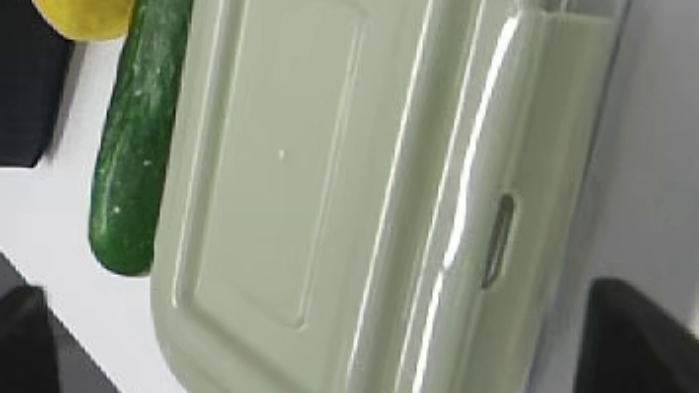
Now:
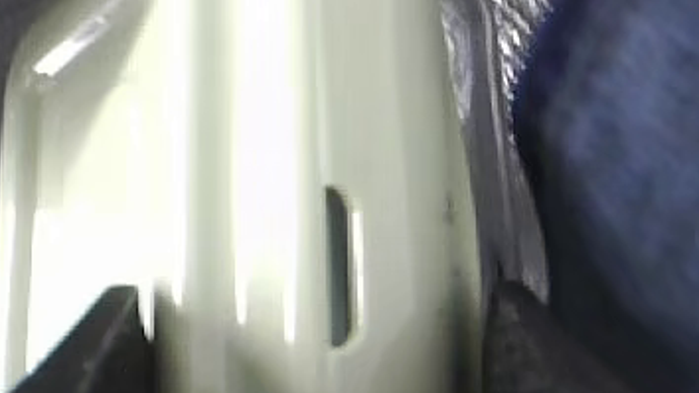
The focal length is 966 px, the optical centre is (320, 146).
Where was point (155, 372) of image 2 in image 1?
on the gripper
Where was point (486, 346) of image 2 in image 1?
on the gripper
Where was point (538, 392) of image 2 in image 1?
on the gripper
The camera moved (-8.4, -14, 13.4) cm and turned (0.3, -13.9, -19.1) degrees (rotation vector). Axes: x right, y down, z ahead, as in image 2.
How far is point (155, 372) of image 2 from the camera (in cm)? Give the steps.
Match in image 1: it moves with the camera, so can't triangulate
Estimated depth ≈ 10.9 cm
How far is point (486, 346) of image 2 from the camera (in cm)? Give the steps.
Match in image 1: it moves with the camera, so can't triangulate
Estimated depth ≈ 11.0 cm
